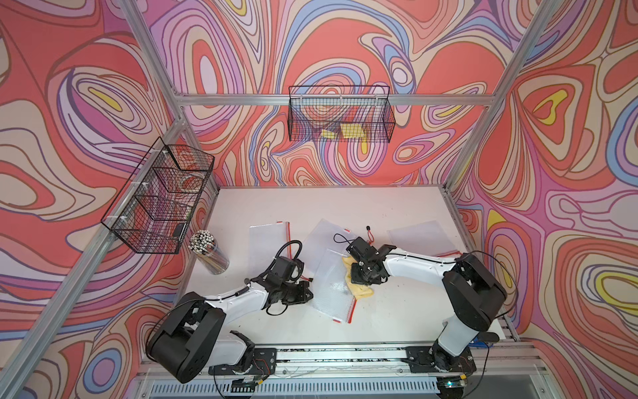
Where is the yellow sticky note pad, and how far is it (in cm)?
(349, 129), 91.5 cm
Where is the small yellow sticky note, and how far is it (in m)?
(329, 134), 0.839 m
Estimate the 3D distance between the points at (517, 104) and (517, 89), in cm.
5.4
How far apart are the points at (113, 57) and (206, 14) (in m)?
0.289
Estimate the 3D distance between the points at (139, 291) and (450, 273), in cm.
87.3
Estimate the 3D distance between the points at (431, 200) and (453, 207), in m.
0.127
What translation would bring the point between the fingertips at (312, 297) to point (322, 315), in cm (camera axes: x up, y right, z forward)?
-5.1, 3.4, -2.9
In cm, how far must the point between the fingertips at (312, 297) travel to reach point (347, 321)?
14.2
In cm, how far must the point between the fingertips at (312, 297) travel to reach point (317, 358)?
18.7
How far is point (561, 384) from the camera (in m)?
0.692
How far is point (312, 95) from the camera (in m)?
0.921
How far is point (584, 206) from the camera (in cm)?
62.8
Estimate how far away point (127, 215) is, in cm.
65.7
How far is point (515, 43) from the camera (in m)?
0.789
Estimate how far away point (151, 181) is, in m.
0.756
